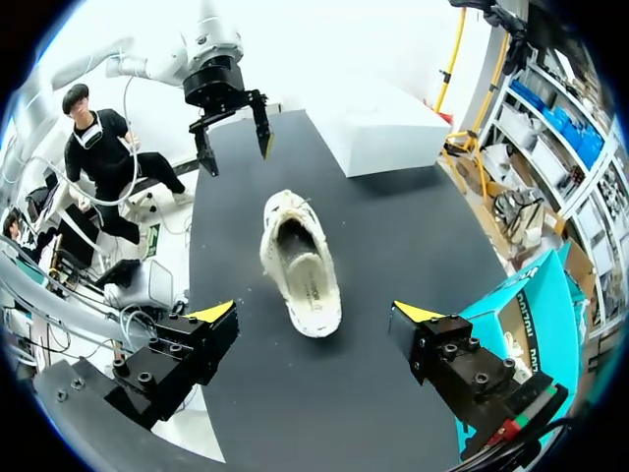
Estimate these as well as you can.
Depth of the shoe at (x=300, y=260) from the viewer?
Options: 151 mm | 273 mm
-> 273 mm
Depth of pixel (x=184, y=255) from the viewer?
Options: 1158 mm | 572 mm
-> 1158 mm
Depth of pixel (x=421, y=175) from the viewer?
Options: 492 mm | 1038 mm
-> 492 mm
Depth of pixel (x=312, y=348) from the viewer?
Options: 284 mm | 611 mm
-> 284 mm
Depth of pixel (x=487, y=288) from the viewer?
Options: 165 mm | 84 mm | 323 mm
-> 323 mm
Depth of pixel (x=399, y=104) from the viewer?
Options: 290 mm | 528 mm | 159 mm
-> 528 mm
